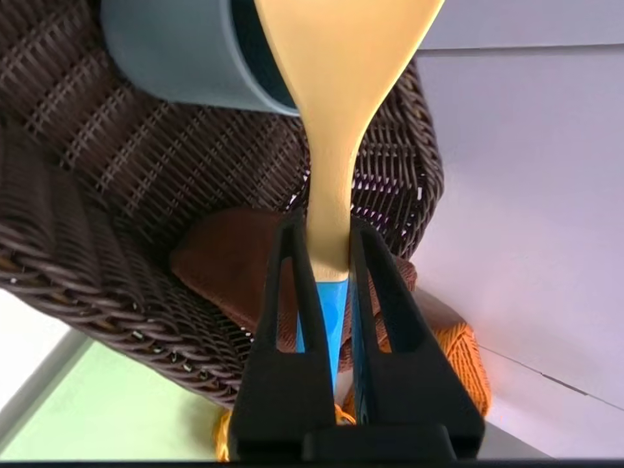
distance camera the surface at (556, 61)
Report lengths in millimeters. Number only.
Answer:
196
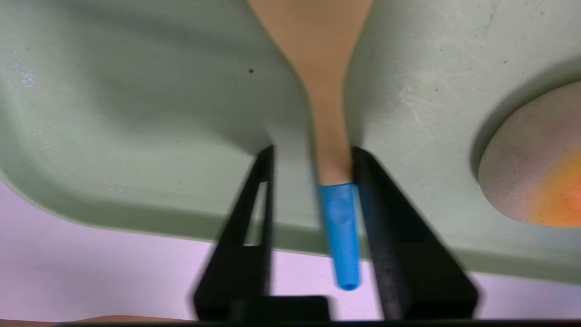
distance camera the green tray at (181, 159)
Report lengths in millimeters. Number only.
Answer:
127
